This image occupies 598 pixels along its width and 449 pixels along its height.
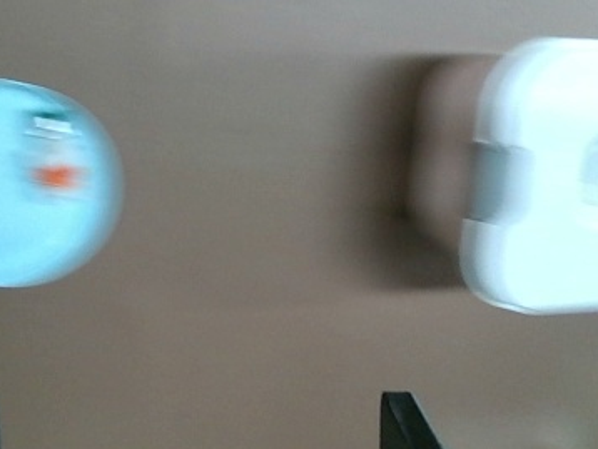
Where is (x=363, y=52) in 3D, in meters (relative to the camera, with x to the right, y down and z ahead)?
(0.063, -0.171, 0.639)

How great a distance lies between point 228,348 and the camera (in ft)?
2.233

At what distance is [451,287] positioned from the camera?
0.759 m

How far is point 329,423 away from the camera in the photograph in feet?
2.471

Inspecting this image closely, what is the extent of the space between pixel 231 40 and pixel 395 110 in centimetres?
18.8

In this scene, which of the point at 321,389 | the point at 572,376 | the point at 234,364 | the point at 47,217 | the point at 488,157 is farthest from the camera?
the point at 572,376

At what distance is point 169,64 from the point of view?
575 millimetres

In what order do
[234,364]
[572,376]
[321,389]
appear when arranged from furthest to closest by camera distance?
[572,376], [321,389], [234,364]

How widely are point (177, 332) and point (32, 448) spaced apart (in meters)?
0.182

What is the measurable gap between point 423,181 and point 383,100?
0.303 feet

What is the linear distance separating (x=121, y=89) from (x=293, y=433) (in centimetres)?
42.1

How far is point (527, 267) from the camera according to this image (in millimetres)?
580

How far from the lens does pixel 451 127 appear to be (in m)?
0.604

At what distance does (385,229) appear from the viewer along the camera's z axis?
706 mm

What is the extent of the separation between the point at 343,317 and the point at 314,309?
36 millimetres

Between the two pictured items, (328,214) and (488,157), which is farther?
(328,214)

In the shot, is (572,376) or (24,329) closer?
(24,329)

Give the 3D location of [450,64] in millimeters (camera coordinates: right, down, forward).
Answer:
(155, -166, 672)

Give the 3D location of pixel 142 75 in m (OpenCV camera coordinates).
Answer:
(-0.142, -0.135, 0.570)

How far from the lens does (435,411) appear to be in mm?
800

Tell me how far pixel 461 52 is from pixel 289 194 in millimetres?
233

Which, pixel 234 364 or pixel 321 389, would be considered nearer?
pixel 234 364

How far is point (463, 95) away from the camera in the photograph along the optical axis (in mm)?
588
